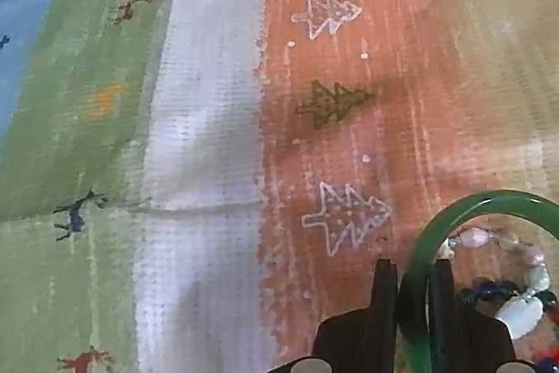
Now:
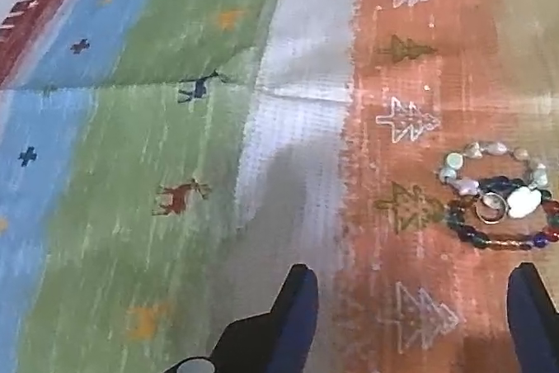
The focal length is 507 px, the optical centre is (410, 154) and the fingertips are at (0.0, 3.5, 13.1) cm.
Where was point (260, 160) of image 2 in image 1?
[162, 313]
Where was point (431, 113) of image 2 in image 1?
[378, 197]
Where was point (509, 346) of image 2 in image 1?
out of view
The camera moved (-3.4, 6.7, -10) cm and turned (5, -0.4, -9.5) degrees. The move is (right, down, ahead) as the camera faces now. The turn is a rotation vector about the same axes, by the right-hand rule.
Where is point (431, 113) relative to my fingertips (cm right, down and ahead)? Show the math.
Same point in image 1: (378, 197)
Lens distortion: small
Without the rotation = (378, 197) rotated by (-5, 0.4, 9.5) degrees = (371, 236)
Disparity in y = 236 - 113 = 123 px
Pixels from centre = 236 - 154 = 82 px
Depth = (focal length × move down - pixels from centre × move ahead) / disparity = (507 × 6.7 - 82 × (-10)) / 123 = (3396.9 - (-820)) / 123 = 4216.9 / 123 = 34.3 cm
Right of the camera = (x - centre x) × depth / focal length = (431 - 410) × 34.3 / 507 = 1.4 cm
Down from the camera = (y - centre y) × depth / focal length = (113 - 154) × 34.3 / 507 = -2.8 cm
From the fingertips = (right, down, depth) - fingertips = (1.4, -2.8, 34.3) - (0.0, 3.5, 13.1) = (1.4, -6.3, 21.2) cm
Between the fingers? no
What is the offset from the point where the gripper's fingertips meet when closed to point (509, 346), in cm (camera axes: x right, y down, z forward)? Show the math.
Same point in image 1: out of view, so can't triangulate
Estimated depth ≈ 25.3 cm
Right of the camera ≈ 5.3 cm
Down from the camera ≈ 10.2 cm
From the fingertips = (right, down, depth) - fingertips = (5.3, 10.2, 25.3) - (0.0, 3.5, 13.1) = (5.3, 6.7, 12.2) cm
Between the fingers? no
